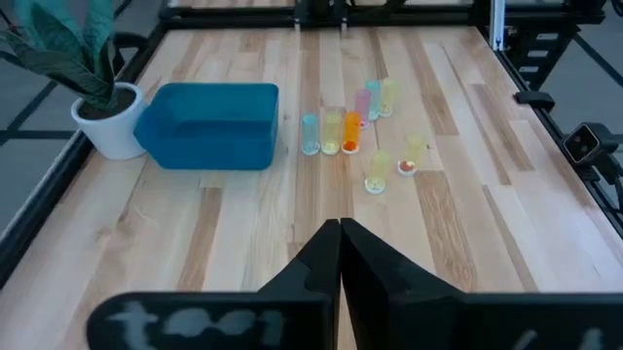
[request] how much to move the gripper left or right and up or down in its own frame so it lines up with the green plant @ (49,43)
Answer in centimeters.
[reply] 30.8 cm left, then 7.8 cm up.
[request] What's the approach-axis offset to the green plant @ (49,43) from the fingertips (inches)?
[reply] Approximately 11.2 in.
